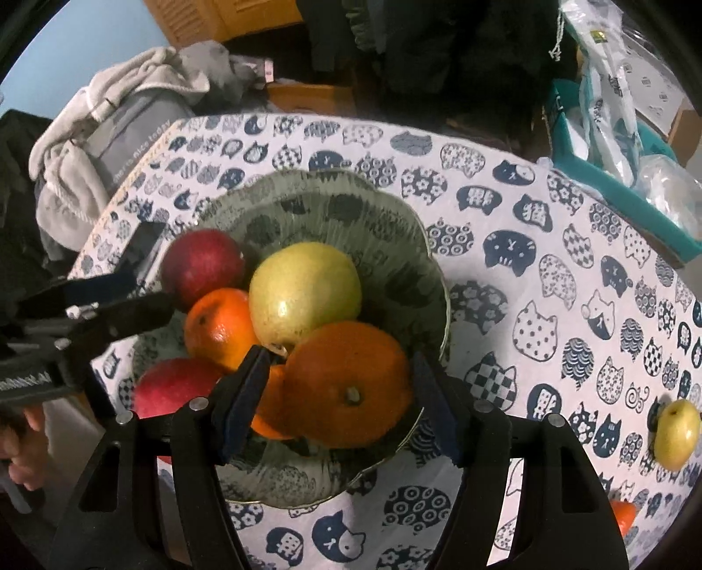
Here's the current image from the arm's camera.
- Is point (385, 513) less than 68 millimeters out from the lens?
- No
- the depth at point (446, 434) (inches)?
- 3 inches
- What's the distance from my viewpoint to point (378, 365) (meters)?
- 0.11 meters
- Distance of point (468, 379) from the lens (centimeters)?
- 14 centimeters
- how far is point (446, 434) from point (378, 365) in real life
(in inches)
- 2 inches
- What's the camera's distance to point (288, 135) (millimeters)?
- 278 millimeters
